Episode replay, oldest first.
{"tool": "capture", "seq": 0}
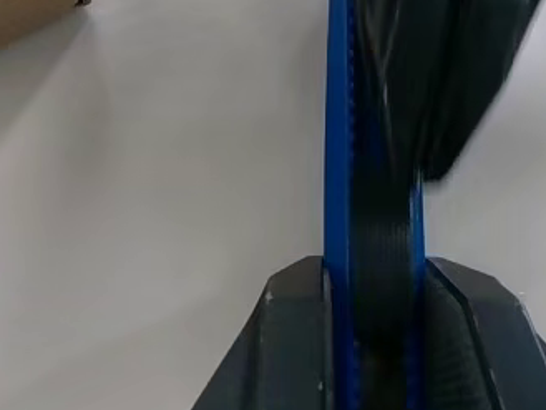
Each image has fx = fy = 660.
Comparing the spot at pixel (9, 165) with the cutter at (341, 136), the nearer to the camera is the cutter at (341, 136).
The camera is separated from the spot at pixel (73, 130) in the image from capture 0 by 5.2 inches.
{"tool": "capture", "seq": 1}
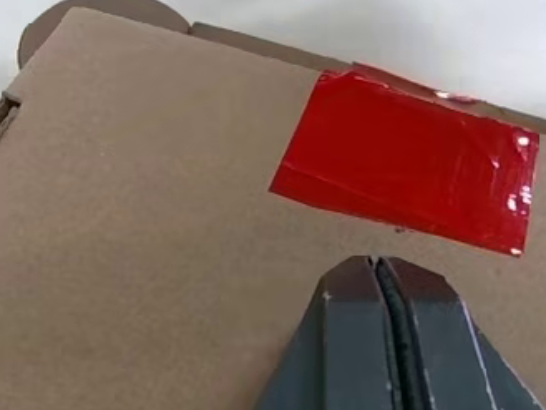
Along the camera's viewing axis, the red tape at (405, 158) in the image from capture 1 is 4.7 inches out.
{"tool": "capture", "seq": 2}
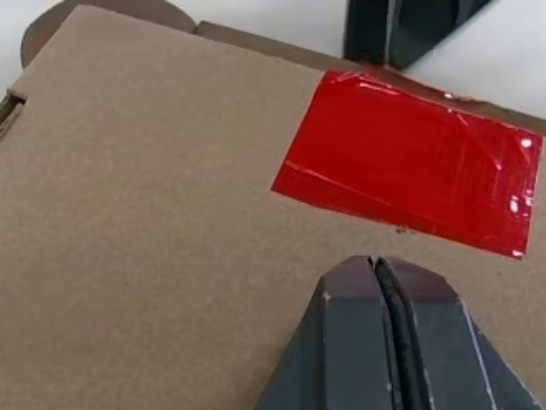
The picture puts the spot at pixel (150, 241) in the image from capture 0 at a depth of 4.9 inches.
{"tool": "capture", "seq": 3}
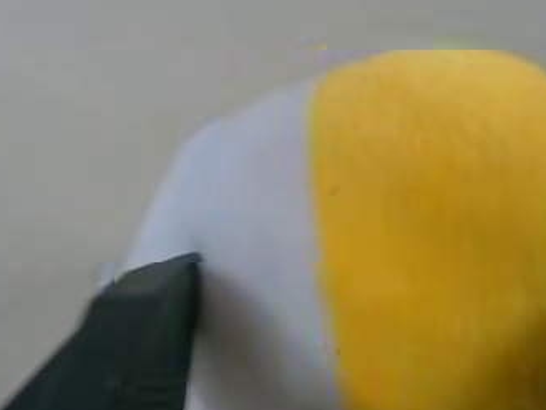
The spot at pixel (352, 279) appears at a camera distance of 3.3 inches.
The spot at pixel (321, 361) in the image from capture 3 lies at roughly 3.3 inches from the camera.
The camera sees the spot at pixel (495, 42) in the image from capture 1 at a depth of 9.4 inches.
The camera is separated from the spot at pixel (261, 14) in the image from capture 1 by 9.4 inches.
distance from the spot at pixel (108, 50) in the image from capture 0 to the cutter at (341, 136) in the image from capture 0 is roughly 2.5 inches
